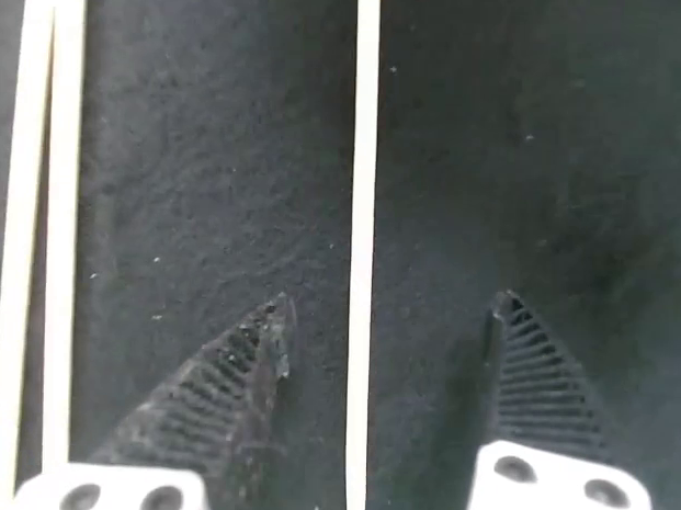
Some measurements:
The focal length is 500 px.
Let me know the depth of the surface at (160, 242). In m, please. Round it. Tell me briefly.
Depth: 0.14 m.
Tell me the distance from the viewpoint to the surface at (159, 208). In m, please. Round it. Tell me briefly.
Its depth is about 0.14 m.
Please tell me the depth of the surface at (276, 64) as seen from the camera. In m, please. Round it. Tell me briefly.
Around 0.14 m.
